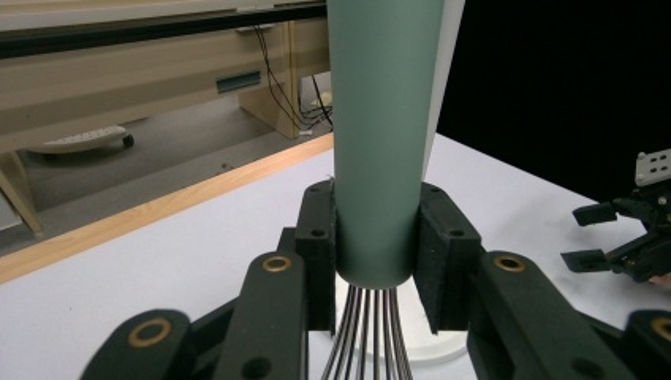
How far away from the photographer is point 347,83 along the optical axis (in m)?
0.076

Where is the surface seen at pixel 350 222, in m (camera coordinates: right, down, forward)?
(0.004, 0.008, 0.090)

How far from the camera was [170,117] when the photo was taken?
80.24 inches

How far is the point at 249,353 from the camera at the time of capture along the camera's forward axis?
0.048m

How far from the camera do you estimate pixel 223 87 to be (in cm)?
149.2

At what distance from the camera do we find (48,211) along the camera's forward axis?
4.479ft

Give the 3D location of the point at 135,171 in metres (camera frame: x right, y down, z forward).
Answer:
(-0.935, -0.087, 1.594)

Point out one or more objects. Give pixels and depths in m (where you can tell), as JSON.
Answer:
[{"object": "pale green handle", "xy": [380, 143], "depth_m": 0.078}, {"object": "wires", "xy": [364, 333]}]

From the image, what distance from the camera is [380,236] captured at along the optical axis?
3.48 inches

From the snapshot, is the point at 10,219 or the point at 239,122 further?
the point at 239,122

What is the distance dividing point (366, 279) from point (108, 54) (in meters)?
1.424

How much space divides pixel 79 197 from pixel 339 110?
5.704 feet

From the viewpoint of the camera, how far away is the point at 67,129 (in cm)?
119.6

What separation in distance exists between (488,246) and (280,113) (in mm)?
1553

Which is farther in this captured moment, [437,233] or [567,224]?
[567,224]

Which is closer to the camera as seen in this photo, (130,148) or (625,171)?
(625,171)

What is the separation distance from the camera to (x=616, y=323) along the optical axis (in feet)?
1.104

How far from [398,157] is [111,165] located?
1893 mm
